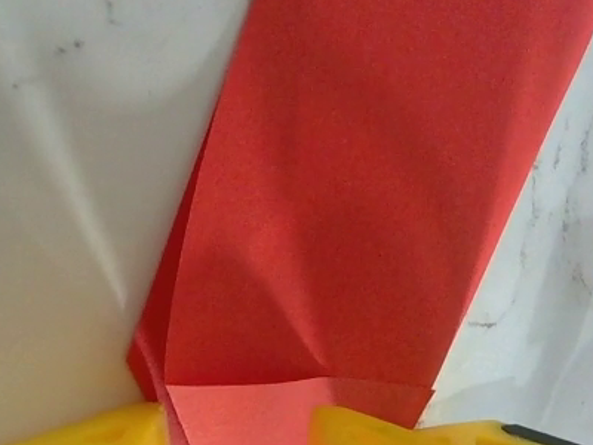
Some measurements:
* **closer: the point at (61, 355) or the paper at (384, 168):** The point at (61, 355)
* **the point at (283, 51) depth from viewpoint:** 0.088 m
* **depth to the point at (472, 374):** 0.174 m
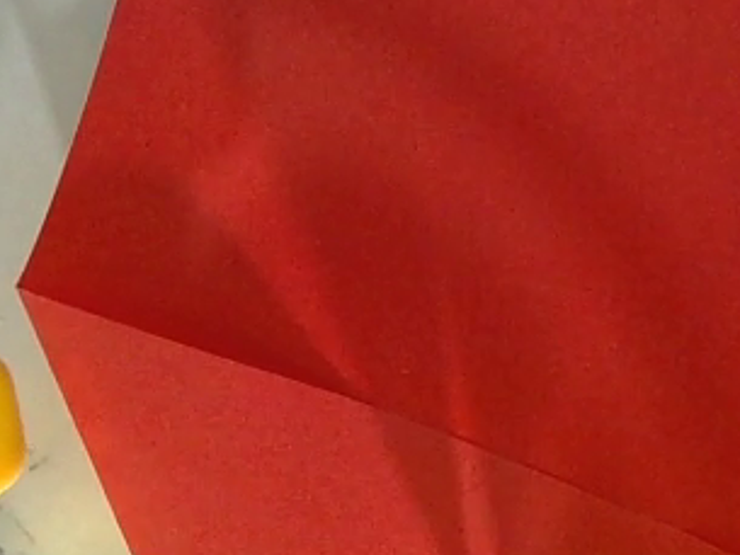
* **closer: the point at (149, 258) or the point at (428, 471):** The point at (428, 471)
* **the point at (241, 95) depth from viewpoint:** 0.118 m
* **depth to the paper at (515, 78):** 0.095 m
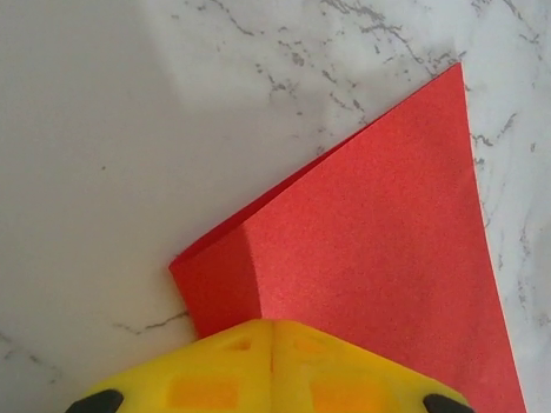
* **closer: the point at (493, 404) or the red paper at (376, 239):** The red paper at (376, 239)
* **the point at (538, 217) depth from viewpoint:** 0.180 m
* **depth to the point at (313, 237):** 0.097 m
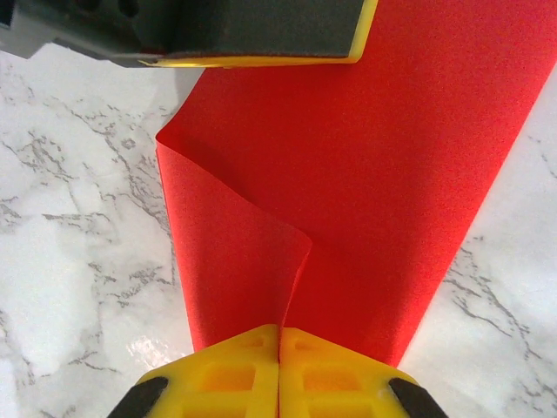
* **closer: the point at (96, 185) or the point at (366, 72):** The point at (366, 72)
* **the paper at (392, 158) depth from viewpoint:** 0.095 m
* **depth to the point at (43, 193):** 0.127 m
